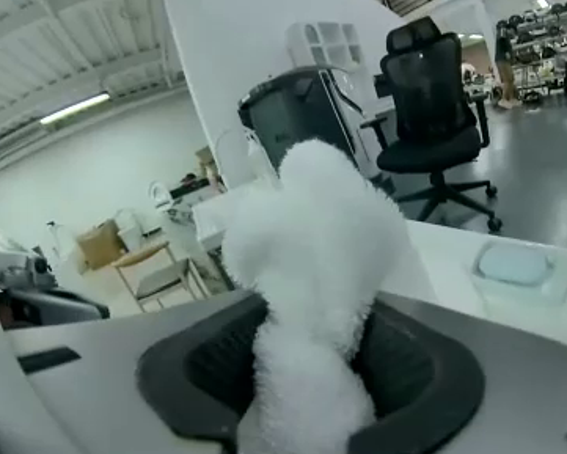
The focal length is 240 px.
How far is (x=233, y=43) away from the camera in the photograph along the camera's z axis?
78.62 inches

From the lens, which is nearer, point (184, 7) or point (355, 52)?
point (184, 7)

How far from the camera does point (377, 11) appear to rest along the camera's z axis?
2.65 meters

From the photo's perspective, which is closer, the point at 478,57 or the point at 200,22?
the point at 200,22

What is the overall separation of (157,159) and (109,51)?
2431 millimetres

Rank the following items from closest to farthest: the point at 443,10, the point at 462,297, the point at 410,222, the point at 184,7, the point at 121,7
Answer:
the point at 462,297
the point at 410,222
the point at 184,7
the point at 121,7
the point at 443,10

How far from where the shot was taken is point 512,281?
223 millimetres

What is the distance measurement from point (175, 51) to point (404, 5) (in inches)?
222.91

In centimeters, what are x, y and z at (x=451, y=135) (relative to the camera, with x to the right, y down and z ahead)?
(86.0, -43.4, 96.7)

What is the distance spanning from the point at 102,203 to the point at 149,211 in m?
0.97

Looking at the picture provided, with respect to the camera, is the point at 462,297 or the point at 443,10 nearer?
the point at 462,297

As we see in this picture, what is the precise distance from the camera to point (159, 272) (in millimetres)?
1700

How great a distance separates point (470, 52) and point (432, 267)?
6.18m

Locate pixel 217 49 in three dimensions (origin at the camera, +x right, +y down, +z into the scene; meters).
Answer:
(-0.500, -1.203, 1.342)

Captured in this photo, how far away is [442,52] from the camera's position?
90.9cm

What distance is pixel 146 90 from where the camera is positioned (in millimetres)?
3918

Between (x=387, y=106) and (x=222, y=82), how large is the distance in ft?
6.60

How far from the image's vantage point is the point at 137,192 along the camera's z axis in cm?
454.8

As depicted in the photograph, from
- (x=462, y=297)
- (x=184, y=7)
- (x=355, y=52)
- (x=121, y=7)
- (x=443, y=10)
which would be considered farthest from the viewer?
(x=443, y=10)

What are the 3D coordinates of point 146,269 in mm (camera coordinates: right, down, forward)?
(-1971, 669, 3321)

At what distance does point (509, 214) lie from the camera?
911 millimetres

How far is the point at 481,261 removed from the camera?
27.5 centimetres

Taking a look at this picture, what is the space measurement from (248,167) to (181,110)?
4.03 m
